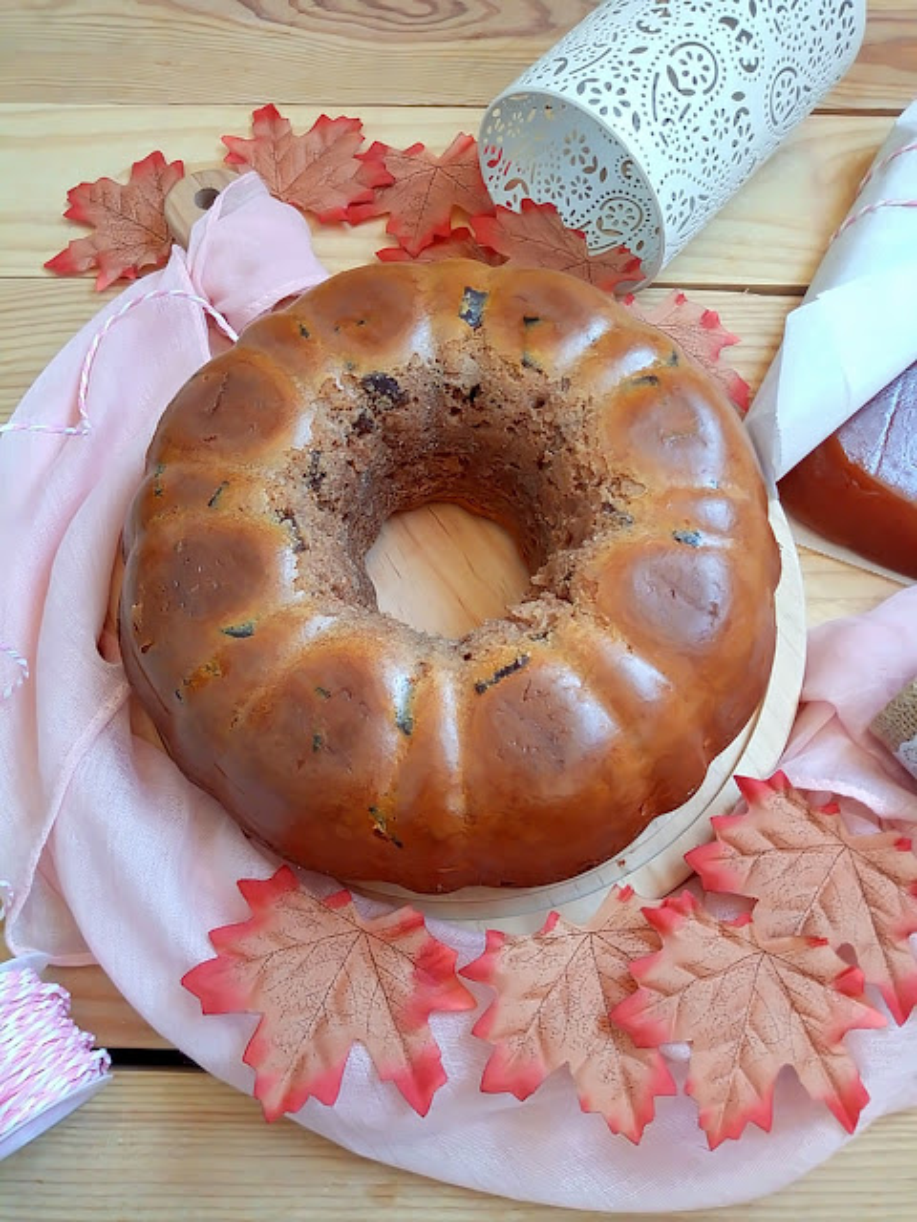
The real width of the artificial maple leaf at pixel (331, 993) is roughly 8.4 cm.
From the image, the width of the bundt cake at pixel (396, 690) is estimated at 22.5 cm.
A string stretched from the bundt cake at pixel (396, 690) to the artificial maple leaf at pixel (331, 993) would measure 11.0 cm.
